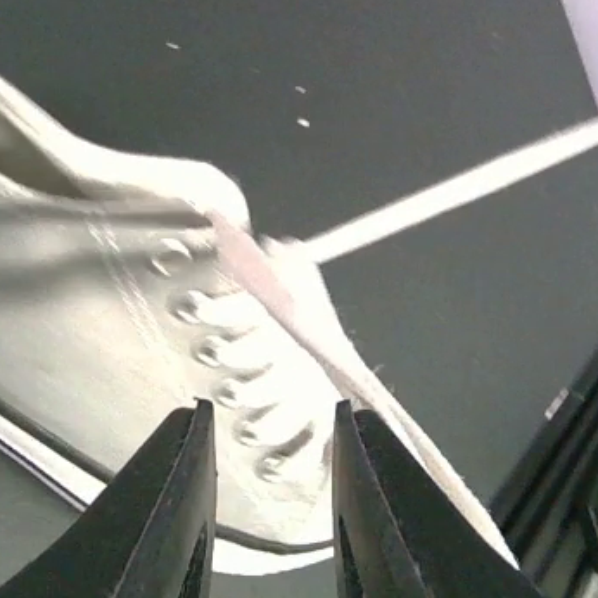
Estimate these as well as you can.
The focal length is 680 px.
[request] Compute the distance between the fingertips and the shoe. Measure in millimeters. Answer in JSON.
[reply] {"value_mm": 123}
